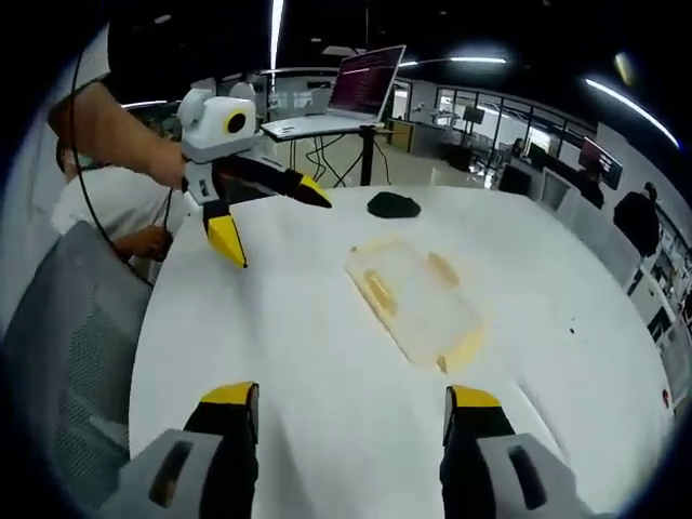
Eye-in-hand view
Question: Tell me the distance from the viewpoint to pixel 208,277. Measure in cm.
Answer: About 26.9 cm

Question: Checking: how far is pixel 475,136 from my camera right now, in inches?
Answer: About 137.0 in

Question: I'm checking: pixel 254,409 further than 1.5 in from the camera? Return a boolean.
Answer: True

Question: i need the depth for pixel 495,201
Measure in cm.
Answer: About 56.1 cm

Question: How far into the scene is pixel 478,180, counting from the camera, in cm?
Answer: About 336.8 cm

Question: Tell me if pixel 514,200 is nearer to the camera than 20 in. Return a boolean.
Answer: False

